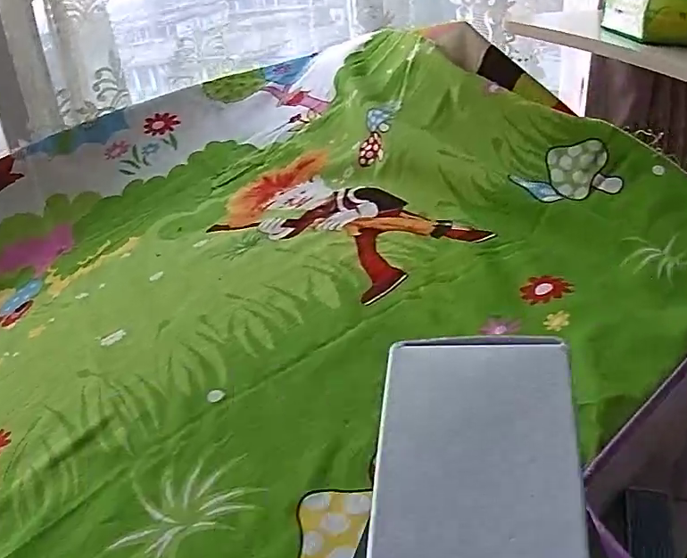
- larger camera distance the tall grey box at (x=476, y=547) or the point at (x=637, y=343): point at (x=637, y=343)
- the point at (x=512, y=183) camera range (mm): 408
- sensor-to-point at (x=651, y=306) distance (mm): 308
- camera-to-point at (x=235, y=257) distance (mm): 445
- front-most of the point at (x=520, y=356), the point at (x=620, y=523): point at (x=520, y=356)
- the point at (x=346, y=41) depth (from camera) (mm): 728
